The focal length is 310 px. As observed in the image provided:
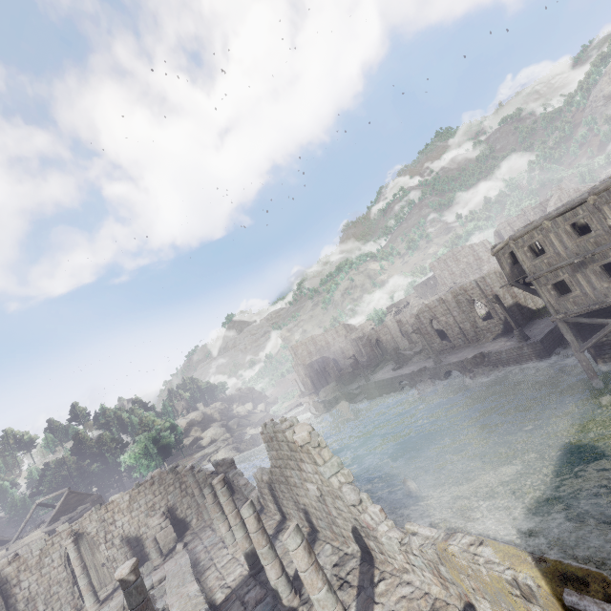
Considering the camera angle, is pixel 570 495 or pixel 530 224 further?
pixel 530 224

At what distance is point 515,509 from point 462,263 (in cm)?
4882

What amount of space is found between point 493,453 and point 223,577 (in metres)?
15.7

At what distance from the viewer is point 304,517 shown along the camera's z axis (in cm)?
1359

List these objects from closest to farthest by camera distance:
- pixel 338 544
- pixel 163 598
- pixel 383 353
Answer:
pixel 338 544
pixel 163 598
pixel 383 353

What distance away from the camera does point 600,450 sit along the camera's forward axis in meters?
14.0

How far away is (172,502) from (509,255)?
1209 inches

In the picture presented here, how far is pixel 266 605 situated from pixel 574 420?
17.9 m

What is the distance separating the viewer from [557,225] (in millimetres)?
17844

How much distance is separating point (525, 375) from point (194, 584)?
26401 mm

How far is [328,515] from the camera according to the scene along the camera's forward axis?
1141cm

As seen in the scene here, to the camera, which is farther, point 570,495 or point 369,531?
point 570,495

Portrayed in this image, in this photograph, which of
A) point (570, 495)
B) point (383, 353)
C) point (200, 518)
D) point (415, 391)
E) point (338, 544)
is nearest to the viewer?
point (338, 544)

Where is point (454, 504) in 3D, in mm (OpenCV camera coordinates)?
(7516, 10013, 15367)

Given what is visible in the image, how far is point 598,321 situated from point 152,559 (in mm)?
31549

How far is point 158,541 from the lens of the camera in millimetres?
19469

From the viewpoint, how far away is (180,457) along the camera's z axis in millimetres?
77625

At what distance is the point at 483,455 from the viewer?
60.0 ft

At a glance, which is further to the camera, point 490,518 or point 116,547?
point 116,547

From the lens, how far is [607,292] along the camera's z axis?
16.9 metres

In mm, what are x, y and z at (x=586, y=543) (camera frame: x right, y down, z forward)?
(9246, 7833, 10047)

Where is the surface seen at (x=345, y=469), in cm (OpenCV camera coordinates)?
(136, 560, 1045)

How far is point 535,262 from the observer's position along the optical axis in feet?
62.9
